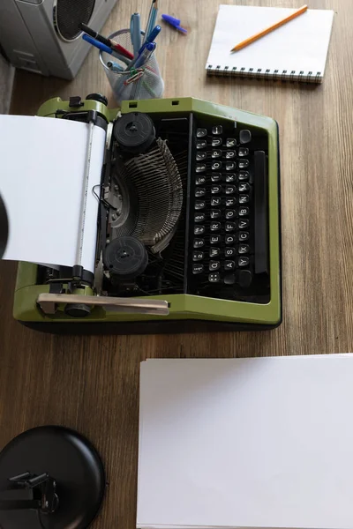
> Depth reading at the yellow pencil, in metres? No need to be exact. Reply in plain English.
Depth: 1.4m.
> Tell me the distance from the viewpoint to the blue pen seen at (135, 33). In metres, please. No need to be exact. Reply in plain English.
Roughly 1.3m.
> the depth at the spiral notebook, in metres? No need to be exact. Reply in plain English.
Roughly 1.4m.
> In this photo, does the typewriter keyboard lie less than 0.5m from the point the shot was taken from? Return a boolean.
false
